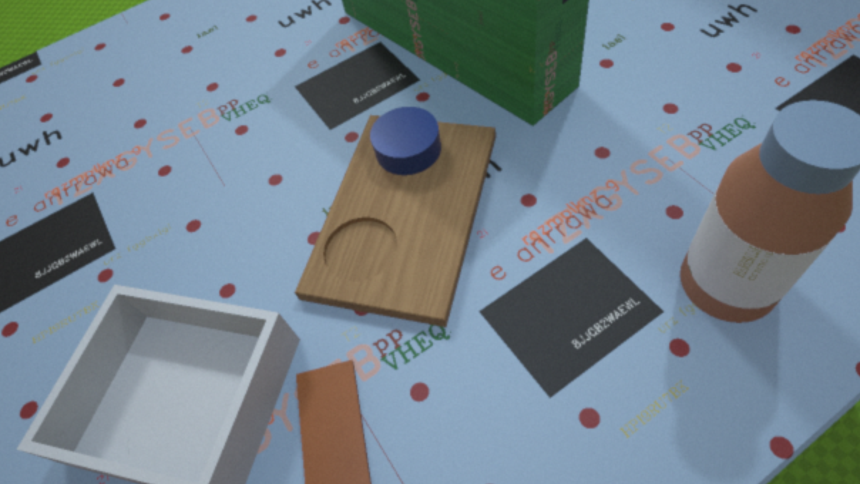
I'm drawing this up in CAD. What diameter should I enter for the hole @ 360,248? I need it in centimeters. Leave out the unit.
3.9

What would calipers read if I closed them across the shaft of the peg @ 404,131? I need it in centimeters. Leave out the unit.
3.8

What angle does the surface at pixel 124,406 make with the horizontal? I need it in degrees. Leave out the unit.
0

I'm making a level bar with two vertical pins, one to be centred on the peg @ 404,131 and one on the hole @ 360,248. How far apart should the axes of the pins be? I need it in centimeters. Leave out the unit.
6.9

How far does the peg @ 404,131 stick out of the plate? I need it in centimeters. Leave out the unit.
1.5

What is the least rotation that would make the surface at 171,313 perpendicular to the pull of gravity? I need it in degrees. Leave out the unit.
90

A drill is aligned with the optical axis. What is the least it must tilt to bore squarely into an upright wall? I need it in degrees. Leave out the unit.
56

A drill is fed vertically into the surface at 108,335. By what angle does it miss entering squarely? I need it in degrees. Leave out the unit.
90

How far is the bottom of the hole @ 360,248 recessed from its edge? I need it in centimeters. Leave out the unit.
0.4

